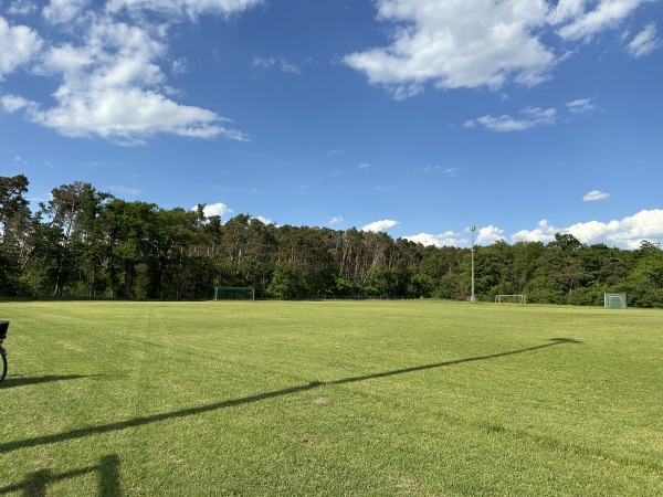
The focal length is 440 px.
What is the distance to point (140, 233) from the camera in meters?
75.1

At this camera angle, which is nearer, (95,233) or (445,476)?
(445,476)

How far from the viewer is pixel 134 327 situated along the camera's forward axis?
63.0 feet

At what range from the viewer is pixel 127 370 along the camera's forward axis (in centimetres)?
937

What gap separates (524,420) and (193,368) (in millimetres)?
6692

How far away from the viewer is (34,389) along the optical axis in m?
7.66

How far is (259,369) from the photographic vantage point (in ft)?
31.8

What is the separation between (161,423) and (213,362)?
4.68m

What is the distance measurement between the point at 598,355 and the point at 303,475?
39.9 ft

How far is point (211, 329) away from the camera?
62.5 feet

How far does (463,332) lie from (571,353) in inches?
254

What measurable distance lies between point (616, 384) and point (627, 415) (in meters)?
2.64

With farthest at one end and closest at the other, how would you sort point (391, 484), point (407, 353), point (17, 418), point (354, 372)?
point (407, 353)
point (354, 372)
point (17, 418)
point (391, 484)

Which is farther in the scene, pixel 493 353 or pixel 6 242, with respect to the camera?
pixel 6 242

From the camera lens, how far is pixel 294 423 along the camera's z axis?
591cm

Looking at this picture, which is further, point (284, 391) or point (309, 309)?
point (309, 309)

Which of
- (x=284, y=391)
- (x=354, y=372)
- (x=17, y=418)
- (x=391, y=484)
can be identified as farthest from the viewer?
(x=354, y=372)

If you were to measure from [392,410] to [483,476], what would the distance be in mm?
2391

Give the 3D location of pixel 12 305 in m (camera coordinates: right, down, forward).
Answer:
(-29.02, 5.18, 40.47)

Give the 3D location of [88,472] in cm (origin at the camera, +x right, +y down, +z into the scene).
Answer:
(-236, 218, 433)

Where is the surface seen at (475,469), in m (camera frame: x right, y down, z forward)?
(1.45, 2.23, 4.46)

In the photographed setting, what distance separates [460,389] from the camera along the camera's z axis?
8.20 metres

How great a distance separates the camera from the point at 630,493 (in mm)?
4051
